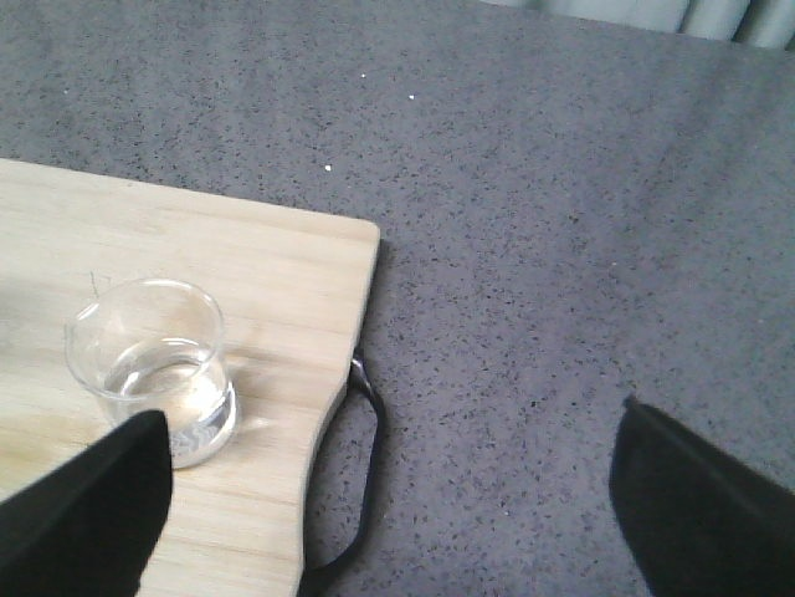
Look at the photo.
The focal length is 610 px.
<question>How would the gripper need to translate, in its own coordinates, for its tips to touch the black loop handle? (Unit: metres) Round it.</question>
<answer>Left by 0.03 m; down by 0.11 m; forward by 0.07 m.</answer>
